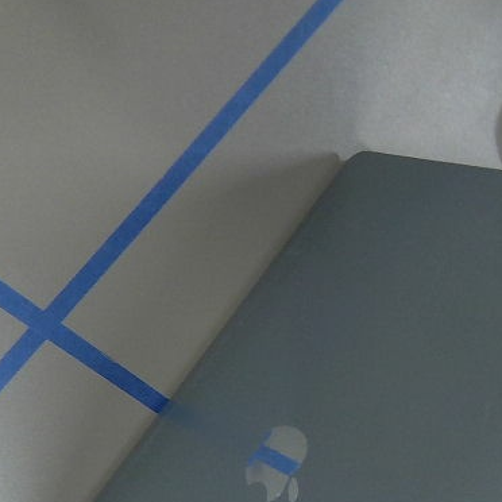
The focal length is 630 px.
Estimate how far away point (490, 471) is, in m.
0.197
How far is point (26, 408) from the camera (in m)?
0.306
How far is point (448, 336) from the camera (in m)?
0.237
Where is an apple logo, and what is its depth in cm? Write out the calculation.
Position in the image: (281, 455)
Opposite edges: (268, 501), (282, 425)
Size in the image = sqrt((282 - 268)^2 + (501 - 425)^2) = 77 px
True size: about 3.2 cm
Distance from the camera = focal length * true size / size in the image = 630 * 3.2 / 77 = 26.2 cm
